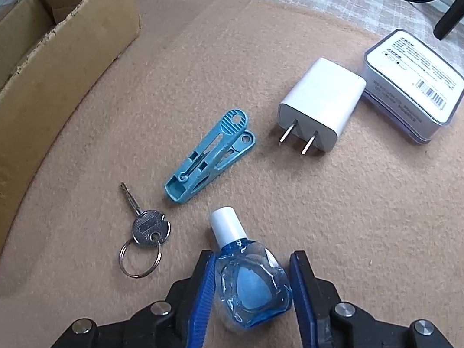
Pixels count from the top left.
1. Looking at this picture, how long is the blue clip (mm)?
Approximately 55 millimetres.
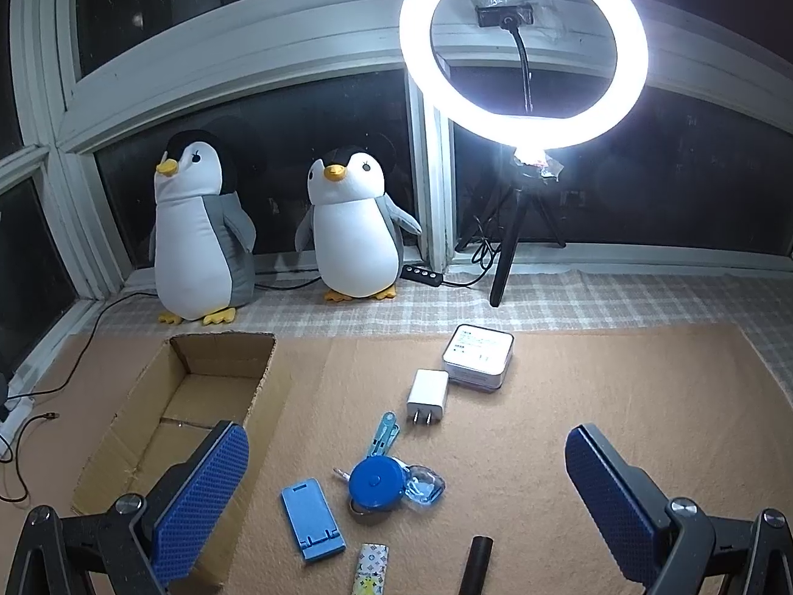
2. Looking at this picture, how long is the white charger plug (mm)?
Approximately 55 millimetres.
